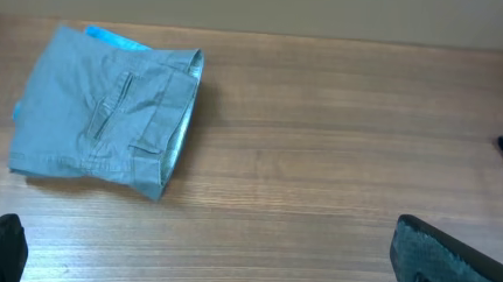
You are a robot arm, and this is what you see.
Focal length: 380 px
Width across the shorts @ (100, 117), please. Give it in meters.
0.25 meters, roughly.
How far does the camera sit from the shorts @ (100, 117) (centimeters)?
Roughly 56 centimeters from the viewpoint.
